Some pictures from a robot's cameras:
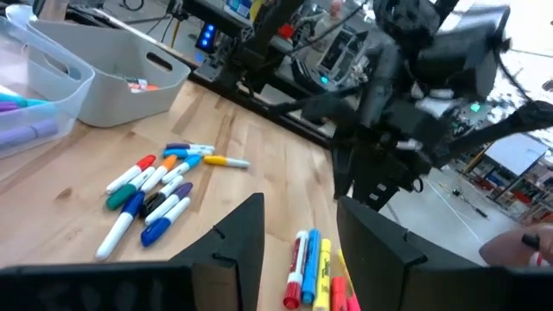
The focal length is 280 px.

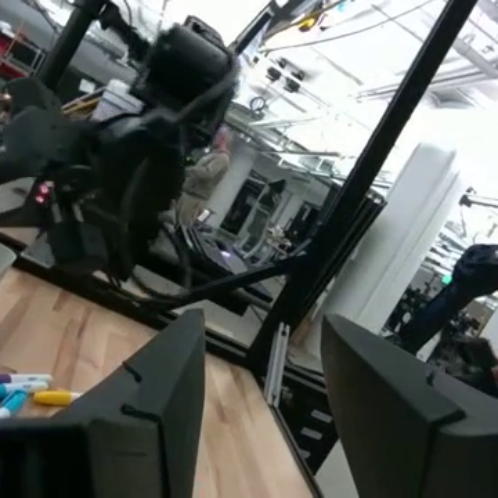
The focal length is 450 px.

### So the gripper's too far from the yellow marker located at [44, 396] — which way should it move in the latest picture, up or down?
Down.

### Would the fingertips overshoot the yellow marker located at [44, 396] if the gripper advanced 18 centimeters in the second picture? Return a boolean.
False

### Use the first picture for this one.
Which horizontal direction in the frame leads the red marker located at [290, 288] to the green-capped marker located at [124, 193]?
Left.

